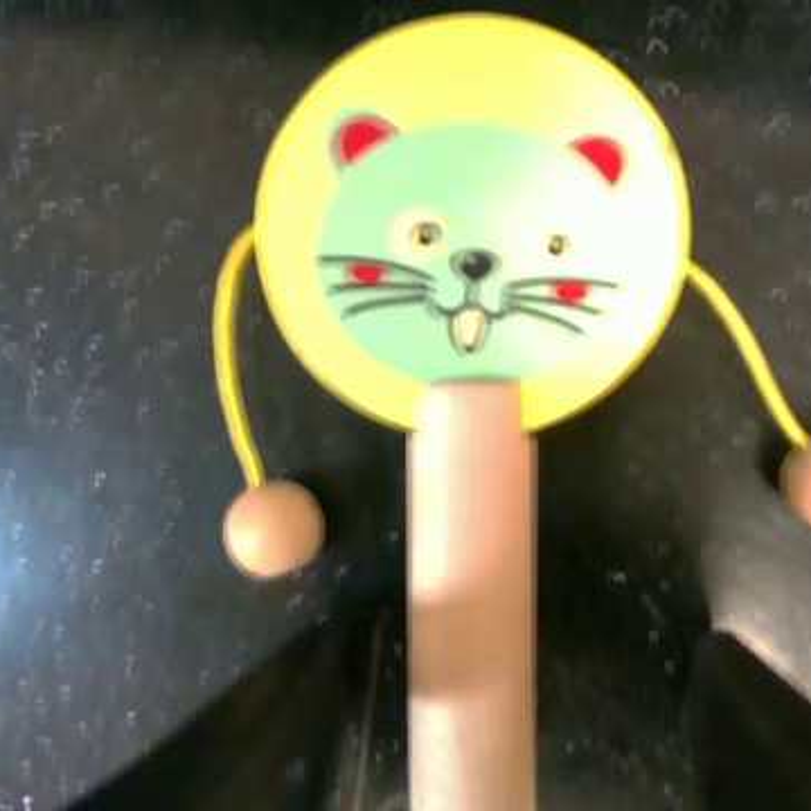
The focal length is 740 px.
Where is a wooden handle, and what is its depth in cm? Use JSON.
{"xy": [471, 589], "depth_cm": 7.5}
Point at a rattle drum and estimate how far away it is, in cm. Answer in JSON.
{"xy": [471, 215], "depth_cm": 7.2}
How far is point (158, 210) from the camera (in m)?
0.092
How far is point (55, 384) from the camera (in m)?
0.093
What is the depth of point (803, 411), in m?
0.095
